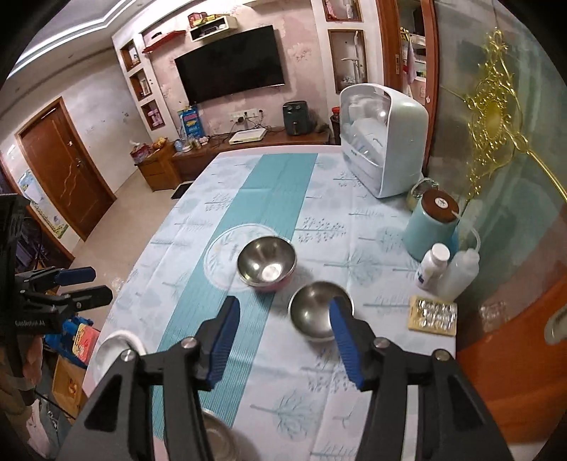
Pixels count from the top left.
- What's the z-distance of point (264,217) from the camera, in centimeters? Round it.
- 58 cm
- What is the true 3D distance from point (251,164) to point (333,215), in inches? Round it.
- 17 in
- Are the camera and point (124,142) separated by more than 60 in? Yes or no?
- yes
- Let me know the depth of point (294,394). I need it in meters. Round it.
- 0.30 m
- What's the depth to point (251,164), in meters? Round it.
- 0.79 m
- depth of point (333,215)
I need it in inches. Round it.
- 21 in
